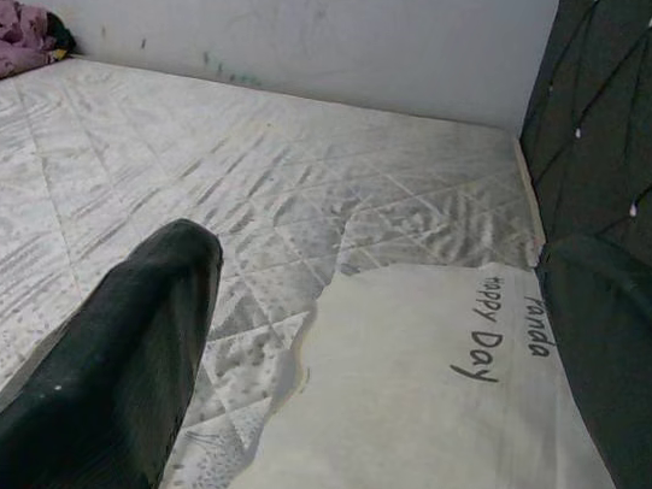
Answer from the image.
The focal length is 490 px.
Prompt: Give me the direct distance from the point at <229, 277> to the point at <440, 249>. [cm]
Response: 32.6

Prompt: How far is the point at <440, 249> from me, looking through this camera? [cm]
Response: 76.4

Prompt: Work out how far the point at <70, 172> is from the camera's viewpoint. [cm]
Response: 87.0

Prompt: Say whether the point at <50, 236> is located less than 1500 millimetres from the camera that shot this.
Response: Yep

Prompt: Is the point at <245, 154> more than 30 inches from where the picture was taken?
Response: Yep

